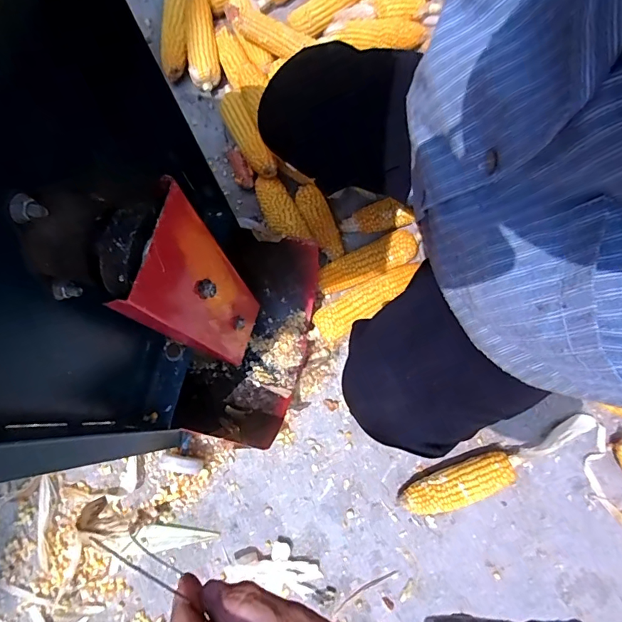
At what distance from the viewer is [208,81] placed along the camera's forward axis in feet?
2.742

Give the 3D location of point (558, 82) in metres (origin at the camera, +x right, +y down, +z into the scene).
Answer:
(0.116, -0.107, 0.201)

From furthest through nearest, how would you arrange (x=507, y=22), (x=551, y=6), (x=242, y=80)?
(x=242, y=80), (x=507, y=22), (x=551, y=6)

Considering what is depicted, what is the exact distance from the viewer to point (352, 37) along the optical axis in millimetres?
834

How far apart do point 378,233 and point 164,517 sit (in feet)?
1.932

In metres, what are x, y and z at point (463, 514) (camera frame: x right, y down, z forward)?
(0.237, 0.316, 0.665)

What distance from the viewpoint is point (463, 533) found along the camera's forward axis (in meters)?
0.656

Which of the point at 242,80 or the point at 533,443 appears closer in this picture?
the point at 533,443

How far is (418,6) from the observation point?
2.827ft

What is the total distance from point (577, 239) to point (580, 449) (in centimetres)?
62.5

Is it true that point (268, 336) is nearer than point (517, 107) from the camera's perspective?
No

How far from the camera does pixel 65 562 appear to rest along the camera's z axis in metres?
0.671

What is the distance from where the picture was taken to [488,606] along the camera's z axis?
625mm

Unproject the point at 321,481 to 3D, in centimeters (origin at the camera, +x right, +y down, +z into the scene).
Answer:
(1.6, 27.1, 68.3)

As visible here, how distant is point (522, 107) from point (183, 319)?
1.899 ft

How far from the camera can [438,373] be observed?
14.53 inches

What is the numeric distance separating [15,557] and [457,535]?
0.694m

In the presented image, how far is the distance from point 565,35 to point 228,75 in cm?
76.7

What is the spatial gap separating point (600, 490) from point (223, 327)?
647 mm

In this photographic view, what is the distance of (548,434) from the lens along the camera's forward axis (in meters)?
0.679

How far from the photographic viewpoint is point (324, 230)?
29.24 inches

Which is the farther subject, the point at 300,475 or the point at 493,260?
the point at 300,475

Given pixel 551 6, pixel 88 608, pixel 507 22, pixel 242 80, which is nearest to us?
pixel 551 6
